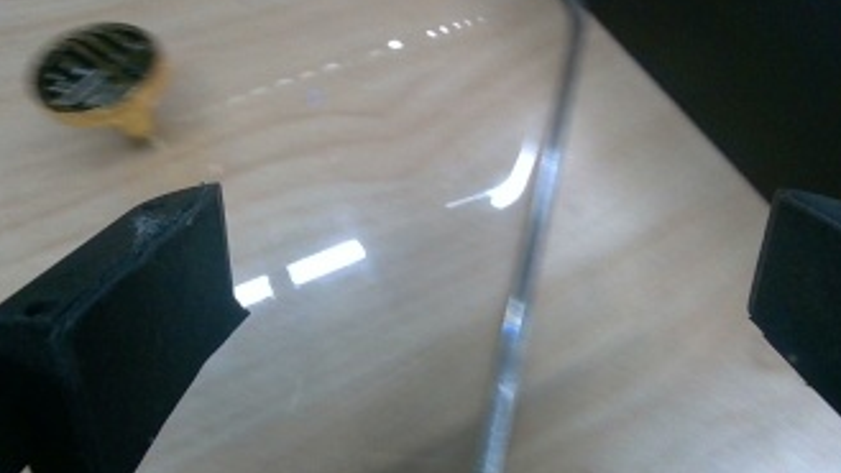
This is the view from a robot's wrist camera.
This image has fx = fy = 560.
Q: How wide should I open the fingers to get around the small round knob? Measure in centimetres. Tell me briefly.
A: For the small round knob, the width is 3.3 cm.
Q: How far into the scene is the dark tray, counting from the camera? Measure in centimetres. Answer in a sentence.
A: The camera is separated from the dark tray by 15.9 cm.
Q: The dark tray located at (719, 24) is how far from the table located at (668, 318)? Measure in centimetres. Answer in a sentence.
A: The real-world distance between the table and the dark tray is approximately 8.5 cm.
